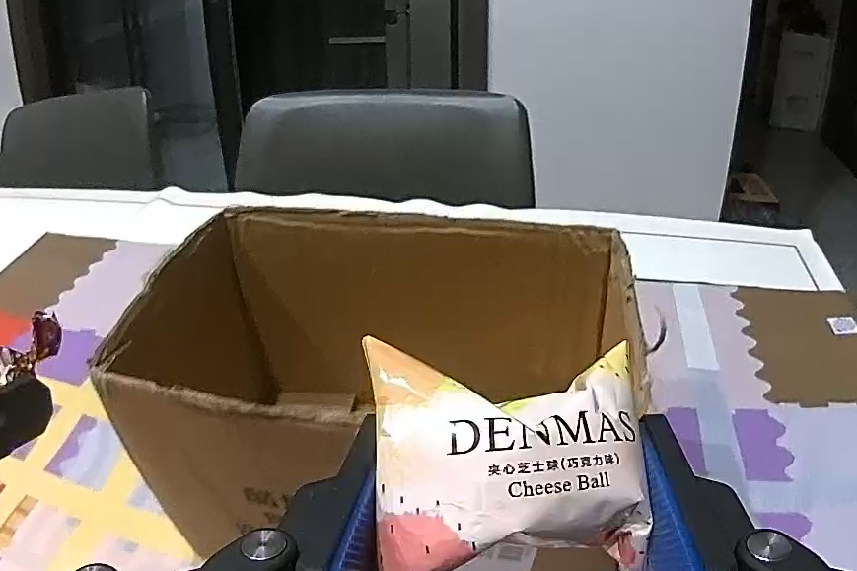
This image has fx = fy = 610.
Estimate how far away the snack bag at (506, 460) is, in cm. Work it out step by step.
Actual size ~ 4.4 cm
Edges: (375, 468), (640, 452)
Size in the image = sqrt((640 - 375)**2 + (468 - 452)**2) = 265 px
Depth = focal length * actual size / size in the image = 610 * 4.4 / 265 = 10.1 cm
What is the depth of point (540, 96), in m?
1.383
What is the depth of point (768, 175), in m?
2.701
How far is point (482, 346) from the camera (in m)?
0.363
